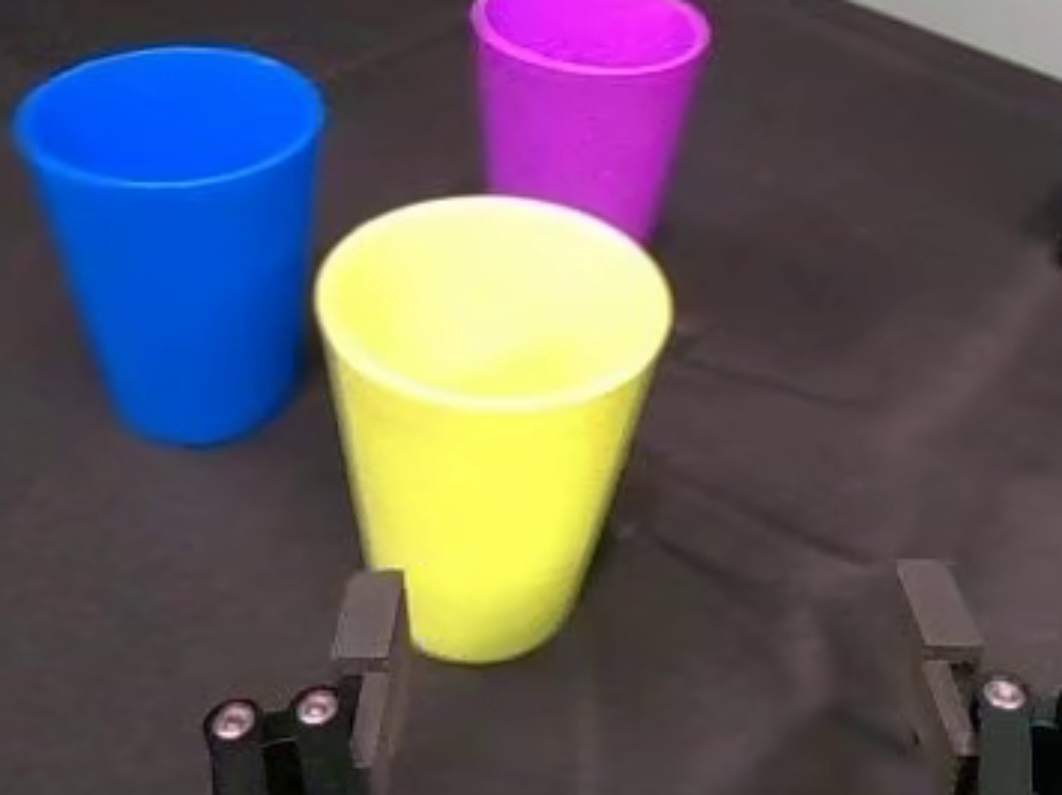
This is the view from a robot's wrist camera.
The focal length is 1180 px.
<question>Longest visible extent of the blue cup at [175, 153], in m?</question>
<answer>Roughly 0.092 m.</answer>
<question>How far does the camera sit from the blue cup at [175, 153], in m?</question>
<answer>Estimated at 0.296 m.</answer>
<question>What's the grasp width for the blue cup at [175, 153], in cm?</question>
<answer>Around 5.7 cm, I'd say.</answer>
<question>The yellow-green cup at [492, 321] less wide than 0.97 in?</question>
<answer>nope</answer>
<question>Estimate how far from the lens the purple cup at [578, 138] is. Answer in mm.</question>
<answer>It's roughly 310 mm from the lens.</answer>
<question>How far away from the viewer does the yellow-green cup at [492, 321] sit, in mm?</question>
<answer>It's 249 mm away.</answer>
